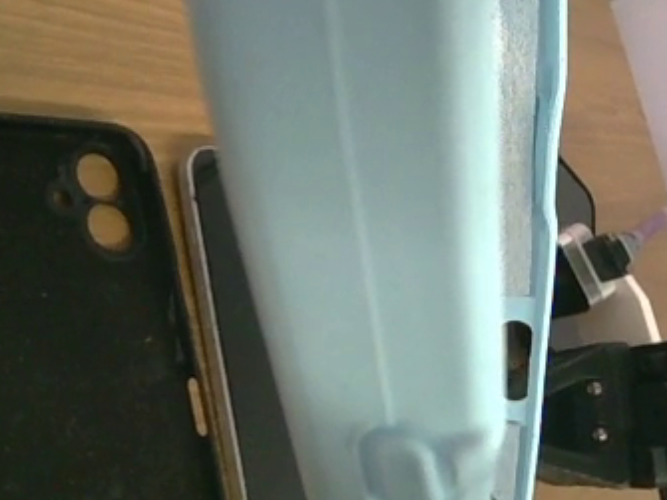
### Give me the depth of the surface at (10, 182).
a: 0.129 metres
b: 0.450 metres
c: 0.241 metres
c: 0.241 metres

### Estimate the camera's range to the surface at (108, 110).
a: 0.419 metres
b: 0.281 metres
b: 0.281 metres

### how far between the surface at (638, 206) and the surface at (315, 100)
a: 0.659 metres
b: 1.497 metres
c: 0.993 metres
a: 0.659 metres

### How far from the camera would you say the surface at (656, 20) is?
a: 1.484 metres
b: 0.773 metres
b: 0.773 metres

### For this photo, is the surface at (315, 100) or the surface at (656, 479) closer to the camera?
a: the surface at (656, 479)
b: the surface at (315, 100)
b: the surface at (315, 100)

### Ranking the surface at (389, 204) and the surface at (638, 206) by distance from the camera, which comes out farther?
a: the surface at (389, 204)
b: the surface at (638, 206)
b: the surface at (638, 206)

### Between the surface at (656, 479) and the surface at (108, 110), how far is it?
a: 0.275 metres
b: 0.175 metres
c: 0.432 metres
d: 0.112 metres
a: 0.275 metres

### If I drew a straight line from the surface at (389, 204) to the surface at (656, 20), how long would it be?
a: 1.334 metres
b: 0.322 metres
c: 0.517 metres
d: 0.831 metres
d: 0.831 metres

